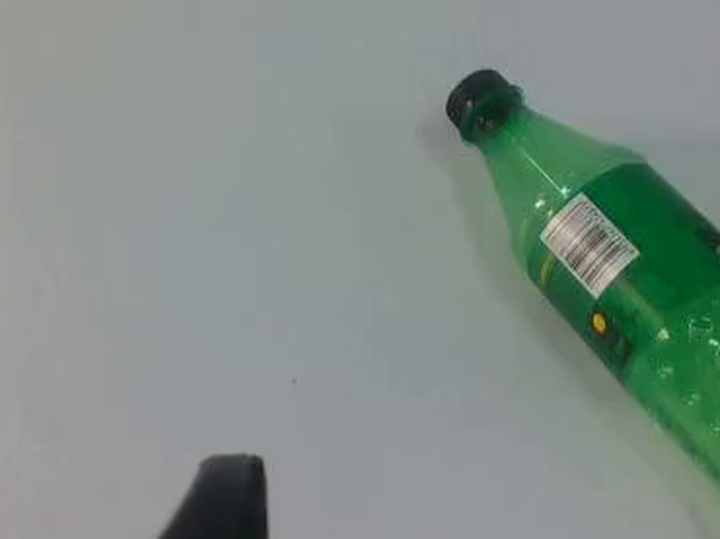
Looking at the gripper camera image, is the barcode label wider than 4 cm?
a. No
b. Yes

a

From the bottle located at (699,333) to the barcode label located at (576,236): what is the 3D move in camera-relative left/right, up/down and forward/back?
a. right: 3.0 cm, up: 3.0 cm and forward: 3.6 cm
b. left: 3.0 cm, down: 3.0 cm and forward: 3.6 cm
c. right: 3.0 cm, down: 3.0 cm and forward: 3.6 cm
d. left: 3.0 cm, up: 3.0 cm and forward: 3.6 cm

d

